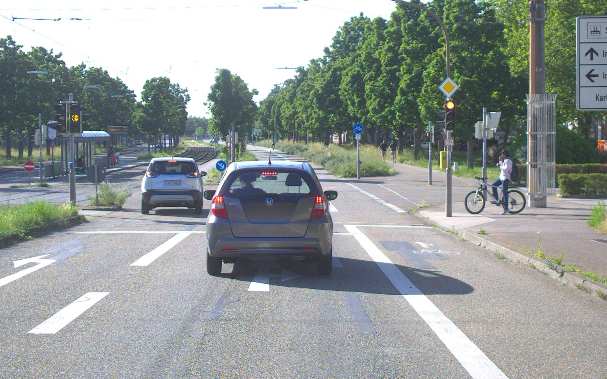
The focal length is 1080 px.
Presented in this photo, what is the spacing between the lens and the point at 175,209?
107 feet

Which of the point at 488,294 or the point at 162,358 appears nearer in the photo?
the point at 162,358

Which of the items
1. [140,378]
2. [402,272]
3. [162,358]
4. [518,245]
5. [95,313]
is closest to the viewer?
[140,378]

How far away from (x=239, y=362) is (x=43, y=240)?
13056 millimetres

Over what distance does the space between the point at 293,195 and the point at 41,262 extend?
3913 mm

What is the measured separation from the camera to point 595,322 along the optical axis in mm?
10582

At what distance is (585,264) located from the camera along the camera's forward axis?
50.5 ft

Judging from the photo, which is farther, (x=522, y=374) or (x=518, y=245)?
(x=518, y=245)

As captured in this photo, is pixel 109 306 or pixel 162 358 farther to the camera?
pixel 109 306

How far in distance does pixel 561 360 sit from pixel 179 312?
4051 mm

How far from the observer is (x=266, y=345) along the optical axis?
895 cm

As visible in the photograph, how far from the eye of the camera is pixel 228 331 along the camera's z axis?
9.71 meters

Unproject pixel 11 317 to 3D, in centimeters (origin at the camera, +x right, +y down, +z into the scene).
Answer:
(-279, 126, 1043)

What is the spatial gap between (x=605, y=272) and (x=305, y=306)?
4.46 metres

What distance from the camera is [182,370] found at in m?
7.84

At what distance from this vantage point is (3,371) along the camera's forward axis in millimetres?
7640

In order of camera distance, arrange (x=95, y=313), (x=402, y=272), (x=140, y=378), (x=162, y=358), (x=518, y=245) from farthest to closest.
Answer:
(x=518, y=245) > (x=402, y=272) > (x=95, y=313) > (x=162, y=358) > (x=140, y=378)

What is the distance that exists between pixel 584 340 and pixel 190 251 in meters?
9.54

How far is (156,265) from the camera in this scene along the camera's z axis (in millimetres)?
15611

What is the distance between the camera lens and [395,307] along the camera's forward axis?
11329 millimetres

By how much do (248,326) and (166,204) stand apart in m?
20.6

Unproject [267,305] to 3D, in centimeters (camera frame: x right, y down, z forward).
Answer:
(-35, 125, 1138)

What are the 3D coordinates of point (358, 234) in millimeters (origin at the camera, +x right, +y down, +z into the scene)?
(1181, 1019, 22647)
